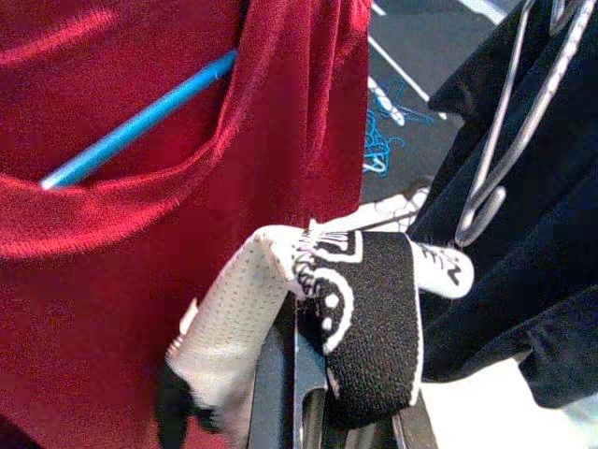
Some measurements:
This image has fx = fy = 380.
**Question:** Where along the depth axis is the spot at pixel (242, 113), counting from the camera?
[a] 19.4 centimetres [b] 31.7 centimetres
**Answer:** a

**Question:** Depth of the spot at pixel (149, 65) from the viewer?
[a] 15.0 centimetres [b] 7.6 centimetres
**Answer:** a

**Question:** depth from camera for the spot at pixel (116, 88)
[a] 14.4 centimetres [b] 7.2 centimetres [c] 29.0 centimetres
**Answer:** a

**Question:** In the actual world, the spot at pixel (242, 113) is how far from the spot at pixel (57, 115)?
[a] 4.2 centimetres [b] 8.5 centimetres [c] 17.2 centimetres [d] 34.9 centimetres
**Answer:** b

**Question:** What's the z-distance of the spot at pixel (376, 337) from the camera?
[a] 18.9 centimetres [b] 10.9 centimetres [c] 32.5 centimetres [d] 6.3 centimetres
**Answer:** d

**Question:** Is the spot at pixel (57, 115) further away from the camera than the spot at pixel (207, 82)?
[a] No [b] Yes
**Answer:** a

